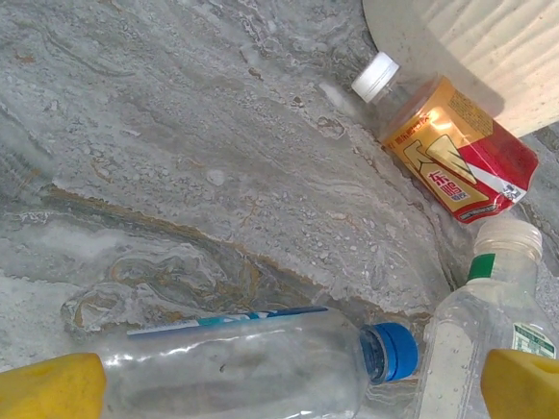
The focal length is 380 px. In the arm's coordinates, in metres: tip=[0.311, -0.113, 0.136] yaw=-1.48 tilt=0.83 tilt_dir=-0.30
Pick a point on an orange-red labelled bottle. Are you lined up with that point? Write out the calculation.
Orange-red labelled bottle: at (454, 155)
Spot straight below the gripper: (204, 361)
Gap right in the picture ≈ 0.141 m
Gap up in the picture ≈ 0.123 m
Picture right, in the arm's axes = (cos(yaw), sin(yaw)) = (cos(-1.48), sin(-1.48)) = (0.091, -0.996)
Picture up, in the arm's axes = (-sin(yaw), cos(yaw)) = (0.996, 0.091)
Move = gap right × picture right + gap up × picture up = 0.141 × (0.091, -0.996) + 0.123 × (0.996, 0.091) = (0.135, -0.129) m
Target = tip + move = (0.311, -0.113) + (0.135, -0.129) = (0.446, -0.242) m
Distance to move = √(0.135² + (-0.129)²) = 0.187 m
Lined up (within 0.02 m)? 0.187 ≥ 0.02, so no
